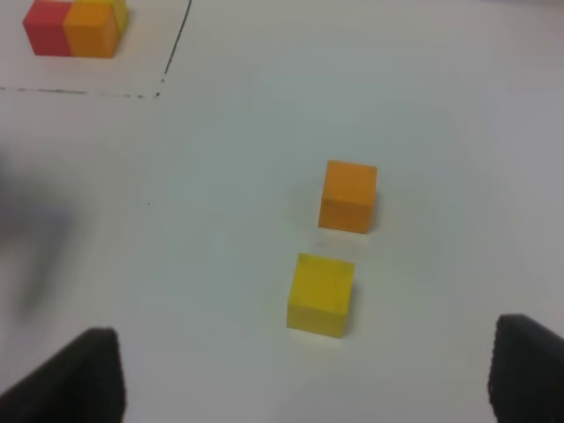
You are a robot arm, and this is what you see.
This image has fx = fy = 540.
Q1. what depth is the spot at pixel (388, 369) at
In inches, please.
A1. That's 14 inches.

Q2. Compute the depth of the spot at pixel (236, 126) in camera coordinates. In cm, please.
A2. Roughly 52 centimeters.

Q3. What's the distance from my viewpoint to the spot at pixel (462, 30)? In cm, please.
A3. It's about 63 centimeters away.

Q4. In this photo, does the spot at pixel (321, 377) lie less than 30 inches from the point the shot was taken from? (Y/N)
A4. Y

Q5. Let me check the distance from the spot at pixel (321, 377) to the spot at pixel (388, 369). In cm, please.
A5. It comes to 5 centimeters.

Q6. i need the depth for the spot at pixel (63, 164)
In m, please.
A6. Roughly 0.49 meters.

